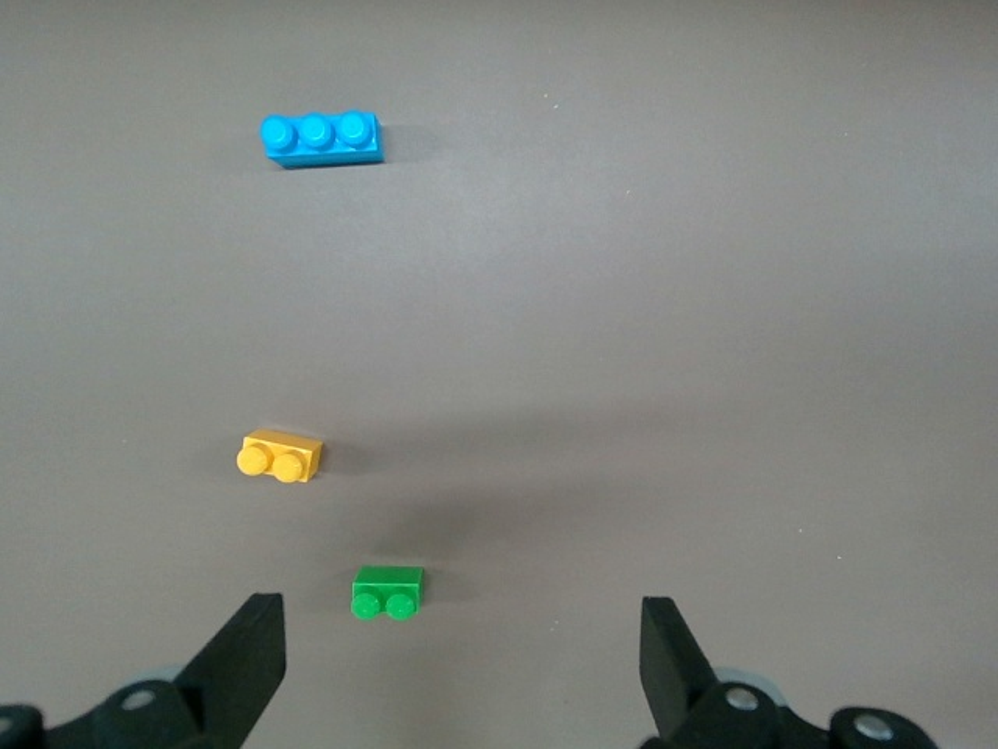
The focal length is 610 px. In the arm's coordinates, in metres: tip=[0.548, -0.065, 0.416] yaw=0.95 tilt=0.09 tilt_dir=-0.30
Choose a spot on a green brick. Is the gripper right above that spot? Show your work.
Green brick: at (390, 592)
Where the gripper would land: (481, 371)
Error right in the picture ≈ -0.091 m
Error up in the picture ≈ -0.200 m
Picture right, in the arm's axes = (cos(yaw), sin(yaw)) = (cos(0.95), sin(0.95)) = (0.582, 0.813)
Picture up, in the arm's axes = (-sin(yaw), cos(yaw)) = (-0.813, 0.582)
Move = error right * picture right + error up * picture up = -0.091 * (0.582, 0.813) + (-0.200) * (-0.813, 0.582) = (0.110, -0.190) m
Target = tip + move = (0.548, -0.065) + (0.110, -0.190) = (0.658, -0.255) m
Distance to move = sqrt(0.110^2 + (-0.190)^2) = 0.220 m
Lined up (within 0.02 m)? 0.220 >= 0.02, so no
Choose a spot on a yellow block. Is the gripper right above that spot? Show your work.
Yellow block: at (286, 456)
Where the gripper would land: (481, 371)
Error right in the picture ≈ -0.175 m
Error up in the picture ≈ -0.063 m
Picture right, in the arm's axes = (cos(yaw), sin(yaw)) = (cos(0.95), sin(0.95)) = (0.582, 0.813)
Picture up, in the arm's axes = (-sin(yaw), cos(yaw)) = (-0.813, 0.582)
Move = error right * picture right + error up * picture up = -0.175 * (0.582, 0.813) + (-0.063) * (-0.813, 0.582) = (-0.051, -0.179) m
Target = tip + move = (0.548, -0.065) + (-0.051, -0.179) = (0.497, -0.244) m
Distance to move = sqrt((-0.051)^2 + (-0.179)^2) = 0.186 m
Lined up (within 0.02 m)? 0.186 >= 0.02, so no
